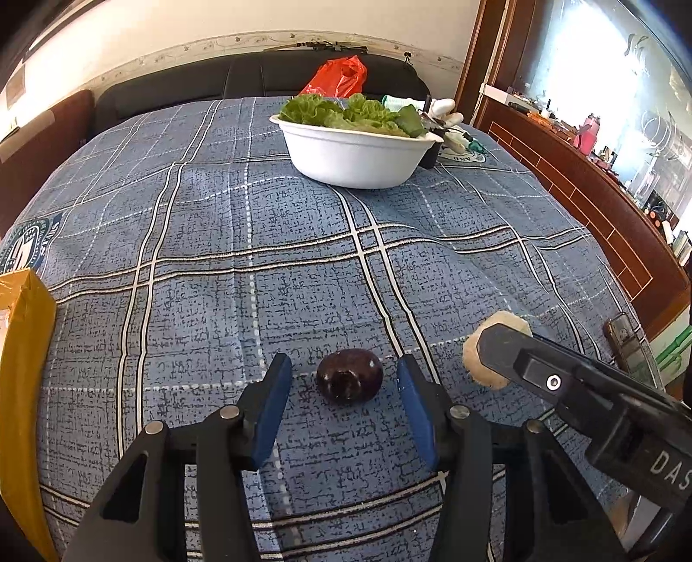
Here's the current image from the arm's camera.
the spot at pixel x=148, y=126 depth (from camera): 31.1 centimeters
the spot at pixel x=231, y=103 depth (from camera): 37.3 centimeters
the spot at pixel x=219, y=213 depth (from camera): 18.4 centimeters
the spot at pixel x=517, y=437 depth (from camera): 6.1 centimeters
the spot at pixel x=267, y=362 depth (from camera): 12.4 centimeters
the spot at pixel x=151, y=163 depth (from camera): 23.6 centimeters
